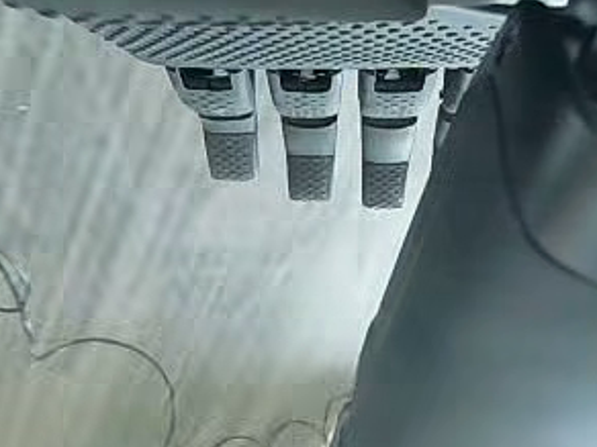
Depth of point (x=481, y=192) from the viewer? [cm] The camera is 5.4 centimeters from point (x=481, y=192).
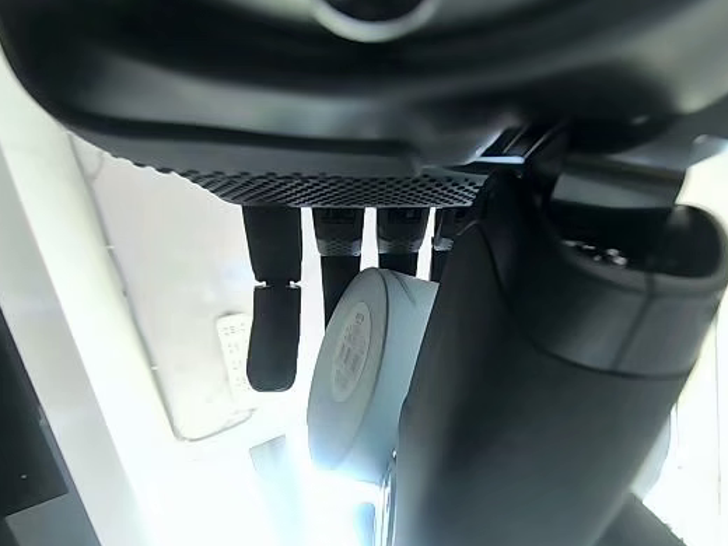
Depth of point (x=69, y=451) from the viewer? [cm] The camera is 33.3 centimeters from point (x=69, y=451).
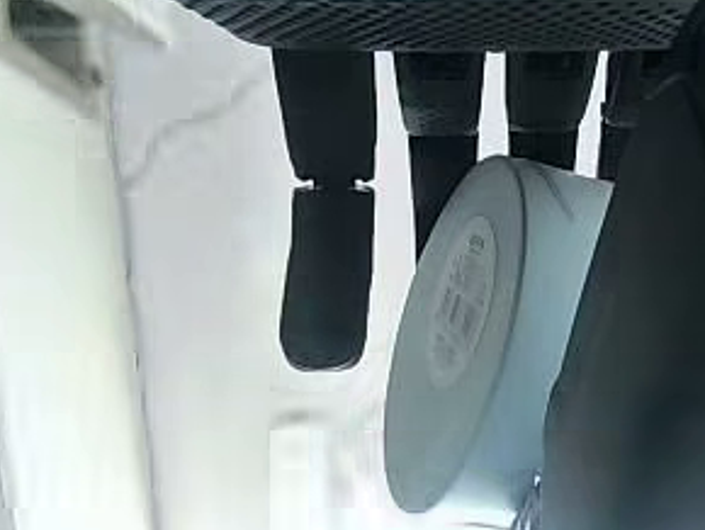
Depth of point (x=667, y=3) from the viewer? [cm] The camera is 9.0 centimeters from point (x=667, y=3).
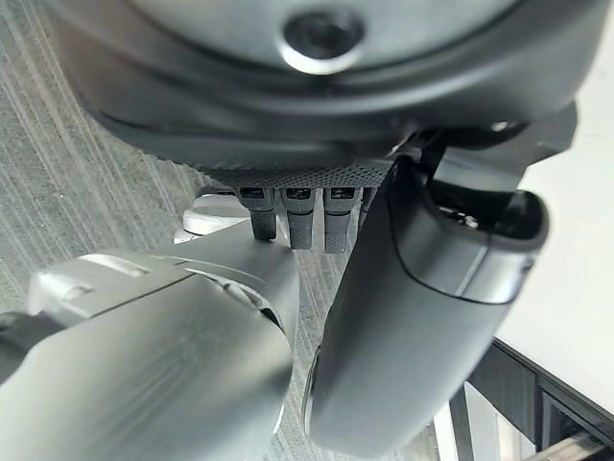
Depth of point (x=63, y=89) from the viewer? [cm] The camera is 46.5 centimeters from point (x=63, y=89).
